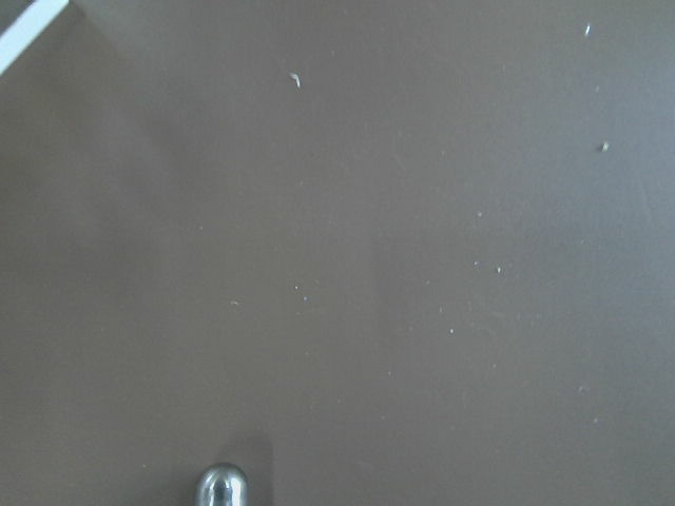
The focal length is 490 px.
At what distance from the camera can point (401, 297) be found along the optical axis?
0.837 feet

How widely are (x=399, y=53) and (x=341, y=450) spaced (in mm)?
216

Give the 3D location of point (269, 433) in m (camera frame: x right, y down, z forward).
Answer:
(-0.033, 0.086, 0.238)

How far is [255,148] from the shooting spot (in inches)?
10.28

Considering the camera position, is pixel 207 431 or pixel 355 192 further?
pixel 355 192

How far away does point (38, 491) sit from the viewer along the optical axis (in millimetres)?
224

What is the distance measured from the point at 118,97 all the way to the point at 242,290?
0.400ft

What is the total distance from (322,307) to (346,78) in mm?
127

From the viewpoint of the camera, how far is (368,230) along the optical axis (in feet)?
0.851

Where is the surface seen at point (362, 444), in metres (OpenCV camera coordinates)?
(0.012, 0.093, 0.241)

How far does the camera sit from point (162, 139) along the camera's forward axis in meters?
0.257

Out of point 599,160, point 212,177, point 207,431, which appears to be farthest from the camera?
point 599,160

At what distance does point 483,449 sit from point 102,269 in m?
0.210

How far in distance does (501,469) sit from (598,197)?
0.514 ft

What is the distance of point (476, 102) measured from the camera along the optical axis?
0.910 feet

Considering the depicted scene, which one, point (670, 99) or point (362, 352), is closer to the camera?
point (362, 352)

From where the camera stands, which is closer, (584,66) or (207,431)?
(207,431)

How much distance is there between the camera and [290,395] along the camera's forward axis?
242mm

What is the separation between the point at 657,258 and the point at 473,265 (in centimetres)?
10.6

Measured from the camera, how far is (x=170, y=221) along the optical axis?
250 mm

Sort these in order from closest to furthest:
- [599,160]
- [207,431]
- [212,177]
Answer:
[207,431]
[212,177]
[599,160]

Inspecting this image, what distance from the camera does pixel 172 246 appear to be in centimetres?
24.9

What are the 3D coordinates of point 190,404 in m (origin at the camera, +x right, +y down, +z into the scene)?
(-0.071, 0.072, 0.237)
